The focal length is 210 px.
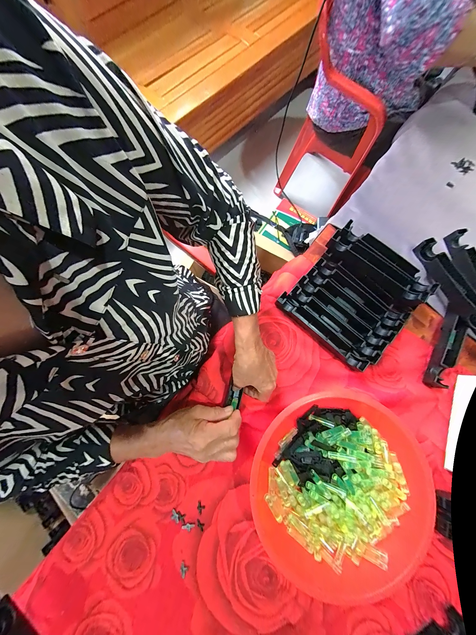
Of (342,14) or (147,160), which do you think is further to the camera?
(342,14)

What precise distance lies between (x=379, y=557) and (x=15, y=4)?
61.2 cm

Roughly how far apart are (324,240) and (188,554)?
615 millimetres

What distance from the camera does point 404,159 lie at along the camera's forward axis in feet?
1.572

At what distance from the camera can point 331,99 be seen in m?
0.642

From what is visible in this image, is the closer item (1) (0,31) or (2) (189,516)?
(1) (0,31)

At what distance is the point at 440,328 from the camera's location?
15.95 inches

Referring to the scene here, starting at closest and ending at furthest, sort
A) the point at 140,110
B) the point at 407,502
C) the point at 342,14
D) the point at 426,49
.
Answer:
the point at 140,110, the point at 407,502, the point at 426,49, the point at 342,14

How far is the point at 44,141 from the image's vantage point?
0.427ft

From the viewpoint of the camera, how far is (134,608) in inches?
12.59

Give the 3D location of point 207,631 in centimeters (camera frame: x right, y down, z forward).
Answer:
(-4.6, 47.9, 31.6)

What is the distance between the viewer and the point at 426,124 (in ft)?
1.704

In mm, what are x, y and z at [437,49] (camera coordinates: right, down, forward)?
(397, -535, 412)

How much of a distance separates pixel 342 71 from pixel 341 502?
3.456ft

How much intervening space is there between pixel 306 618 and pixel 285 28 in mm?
1866

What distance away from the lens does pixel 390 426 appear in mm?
311

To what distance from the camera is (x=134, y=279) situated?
0.201 m

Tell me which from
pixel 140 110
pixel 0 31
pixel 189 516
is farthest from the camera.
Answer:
pixel 189 516

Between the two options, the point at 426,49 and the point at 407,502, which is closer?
the point at 407,502

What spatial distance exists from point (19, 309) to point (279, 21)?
1596 mm

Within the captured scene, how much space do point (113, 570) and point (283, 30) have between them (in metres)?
1.842

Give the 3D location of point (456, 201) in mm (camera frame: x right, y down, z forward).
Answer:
(487, -258, 461)

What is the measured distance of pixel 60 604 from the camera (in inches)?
12.70
